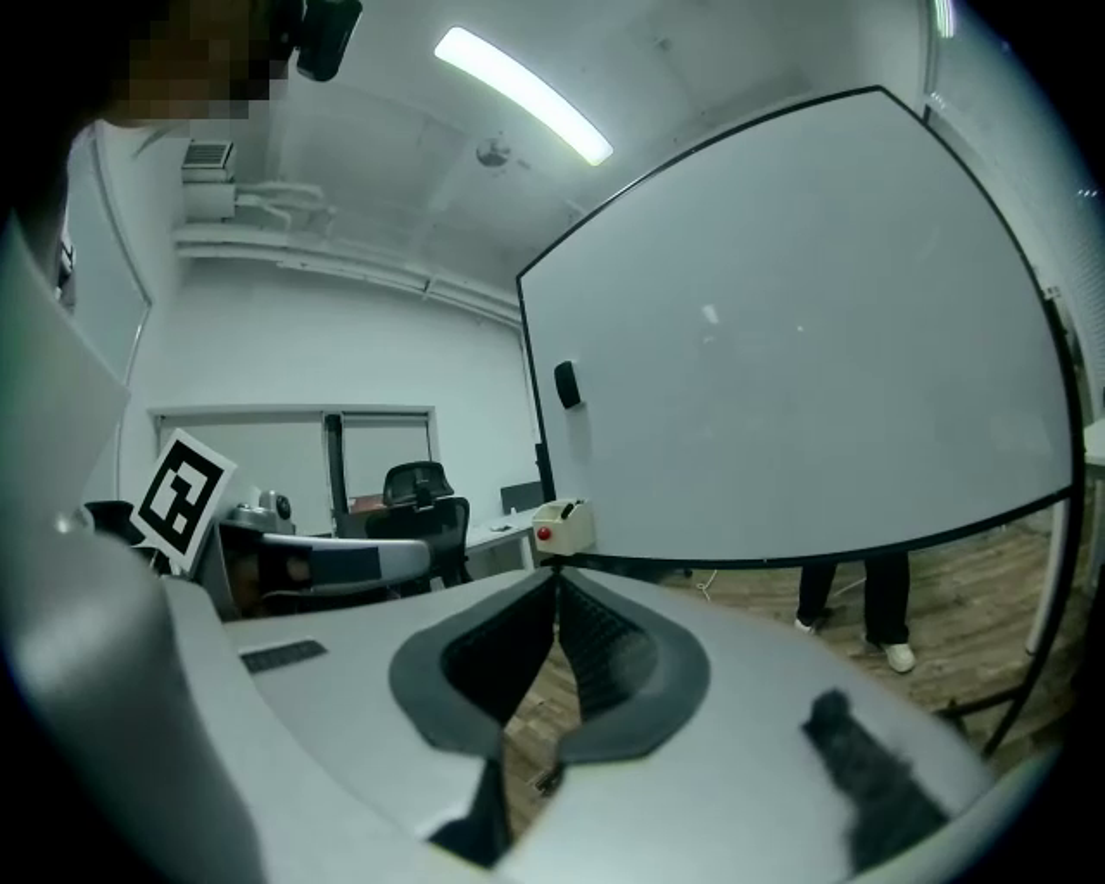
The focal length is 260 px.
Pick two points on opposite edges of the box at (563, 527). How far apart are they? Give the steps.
Physical size ≈ 14.7 cm
Edge pixels: (532, 530), (594, 525)
Apparent size = √((594 − 532)² + (530 − 525)²) = 62 px
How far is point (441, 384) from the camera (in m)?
2.224
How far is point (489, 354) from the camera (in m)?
2.631
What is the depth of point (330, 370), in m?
1.572
